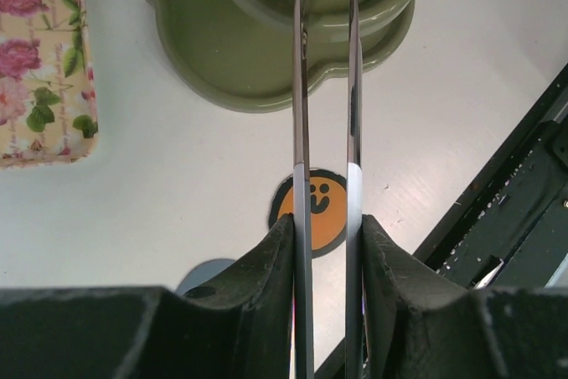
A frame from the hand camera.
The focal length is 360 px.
Prompt: Determine if the end effector, advanced 7.7 centimeters along its pointing direction, would still be short of the floral tray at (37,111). Write 1 for yes and 0 for no.
Response: 1

Prompt: What lateral offset separates the floral tray from the gripper's fingertips? Round it. Answer in a sentence.
Response: It's 24 centimeters left.

